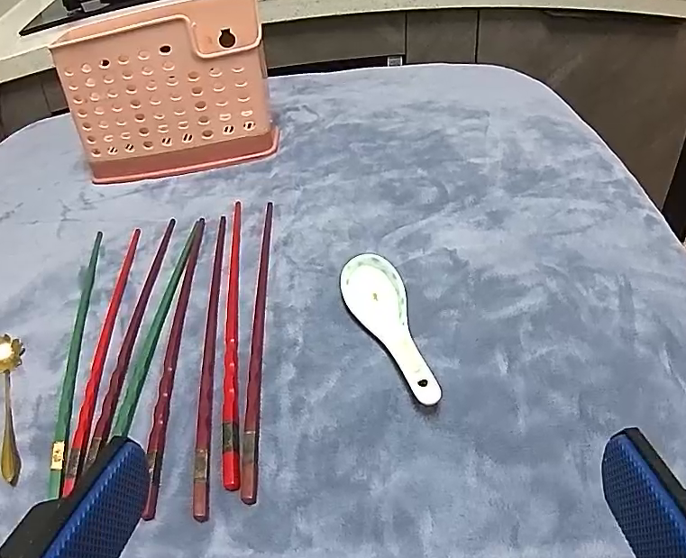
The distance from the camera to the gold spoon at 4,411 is 13 in.
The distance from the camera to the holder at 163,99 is 18 in.
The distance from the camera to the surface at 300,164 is 19 in.
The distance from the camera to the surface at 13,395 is 13 in.
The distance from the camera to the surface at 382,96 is 23 in.
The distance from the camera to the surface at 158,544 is 10 in.
